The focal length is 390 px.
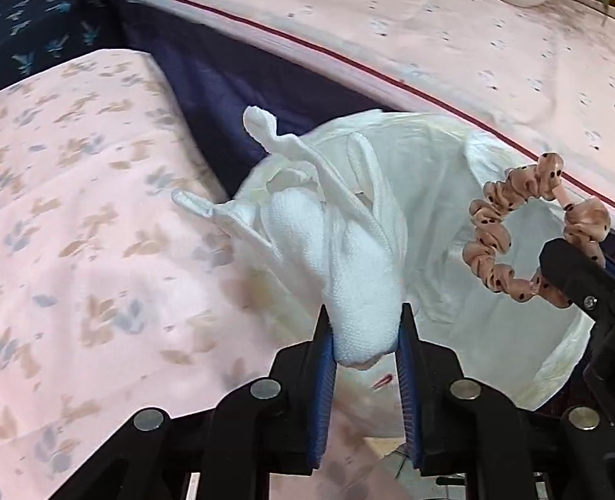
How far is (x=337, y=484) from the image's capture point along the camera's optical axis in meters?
0.176

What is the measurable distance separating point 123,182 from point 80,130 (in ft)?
0.291

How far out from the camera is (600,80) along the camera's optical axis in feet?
1.286

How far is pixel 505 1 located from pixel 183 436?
0.724 m

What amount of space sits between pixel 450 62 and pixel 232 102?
0.473 meters

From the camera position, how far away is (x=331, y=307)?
0.352 ft

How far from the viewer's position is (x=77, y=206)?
255 millimetres

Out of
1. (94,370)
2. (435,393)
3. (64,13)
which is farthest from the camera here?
(64,13)

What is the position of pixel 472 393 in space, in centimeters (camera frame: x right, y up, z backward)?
(3.4, -3.2, -7.5)

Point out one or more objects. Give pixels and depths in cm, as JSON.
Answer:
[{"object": "pink table", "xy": [98, 233], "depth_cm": 24.5}, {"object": "crumpled white tissue", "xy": [345, 246], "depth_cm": 10.9}, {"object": "white-lined trash bin", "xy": [503, 328], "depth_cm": 33.4}]

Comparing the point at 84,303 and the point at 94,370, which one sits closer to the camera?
the point at 94,370

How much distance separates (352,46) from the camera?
0.334m

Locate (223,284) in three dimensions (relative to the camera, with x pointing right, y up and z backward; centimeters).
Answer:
(-5.1, -2.1, -23.2)

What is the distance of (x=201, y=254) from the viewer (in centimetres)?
24.2

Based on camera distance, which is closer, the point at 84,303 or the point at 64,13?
the point at 84,303

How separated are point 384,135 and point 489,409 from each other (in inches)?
11.15

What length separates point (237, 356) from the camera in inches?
8.27

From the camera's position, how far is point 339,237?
0.365 feet
